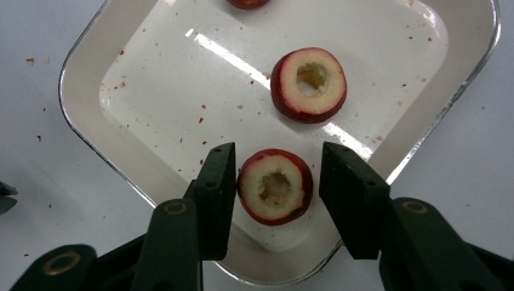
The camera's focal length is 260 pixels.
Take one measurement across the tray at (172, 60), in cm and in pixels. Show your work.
Real size ≈ 16.9 cm
Opposite edges: (61, 102), (453, 102)
Apparent size = 453 − 61 = 392 px
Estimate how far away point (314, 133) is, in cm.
11.9
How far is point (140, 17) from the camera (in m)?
0.14
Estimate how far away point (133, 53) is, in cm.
14.0
